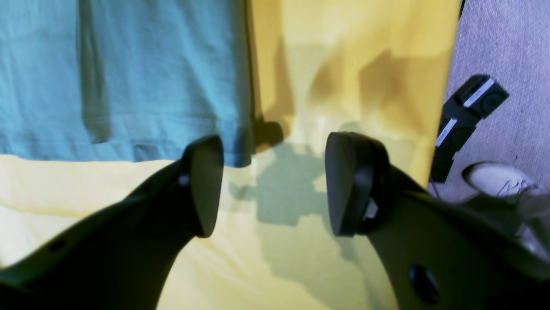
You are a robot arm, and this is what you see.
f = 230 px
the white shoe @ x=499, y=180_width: 11.3 centimeters
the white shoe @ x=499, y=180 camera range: 77.7 centimeters
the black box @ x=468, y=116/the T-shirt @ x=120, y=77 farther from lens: the black box
